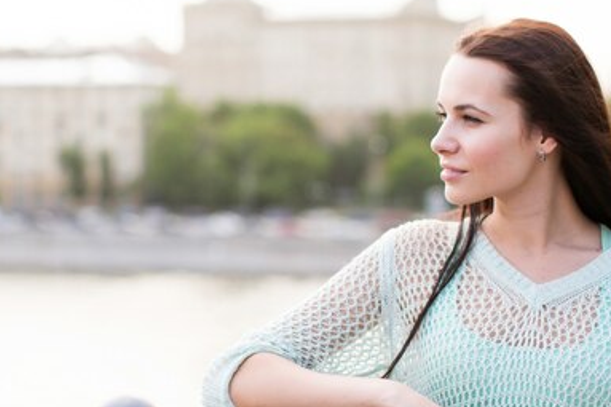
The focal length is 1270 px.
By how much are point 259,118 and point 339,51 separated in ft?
45.2

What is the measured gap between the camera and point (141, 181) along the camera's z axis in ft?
169

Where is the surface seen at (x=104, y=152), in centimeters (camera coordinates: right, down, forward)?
(-841, -214, 5284)

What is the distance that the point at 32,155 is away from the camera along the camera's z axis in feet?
182

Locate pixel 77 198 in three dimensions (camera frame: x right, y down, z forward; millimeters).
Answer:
(-9505, -200, 52603)

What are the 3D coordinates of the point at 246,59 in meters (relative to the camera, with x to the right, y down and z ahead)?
(-2.90, -7.04, 62.23)

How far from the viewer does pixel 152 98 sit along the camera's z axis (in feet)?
182

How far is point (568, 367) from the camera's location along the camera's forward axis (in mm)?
1359

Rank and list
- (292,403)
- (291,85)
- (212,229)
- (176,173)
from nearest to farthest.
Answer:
(292,403), (212,229), (176,173), (291,85)

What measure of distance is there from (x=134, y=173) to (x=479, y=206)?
5231 centimetres

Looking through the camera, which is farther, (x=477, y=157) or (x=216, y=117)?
(x=216, y=117)

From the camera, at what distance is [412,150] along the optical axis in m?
47.0

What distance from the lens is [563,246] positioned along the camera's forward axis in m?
1.49

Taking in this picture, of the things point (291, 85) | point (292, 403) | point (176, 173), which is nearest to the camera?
point (292, 403)

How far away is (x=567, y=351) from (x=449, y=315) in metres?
0.14

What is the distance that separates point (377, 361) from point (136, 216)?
158ft

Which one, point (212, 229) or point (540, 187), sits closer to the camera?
point (540, 187)

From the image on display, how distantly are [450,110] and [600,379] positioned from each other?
33cm

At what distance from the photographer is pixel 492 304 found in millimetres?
1424

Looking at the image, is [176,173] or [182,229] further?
[176,173]

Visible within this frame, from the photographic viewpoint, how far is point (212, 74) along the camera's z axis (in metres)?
62.2

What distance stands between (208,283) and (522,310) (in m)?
36.0

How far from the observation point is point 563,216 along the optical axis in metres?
1.51
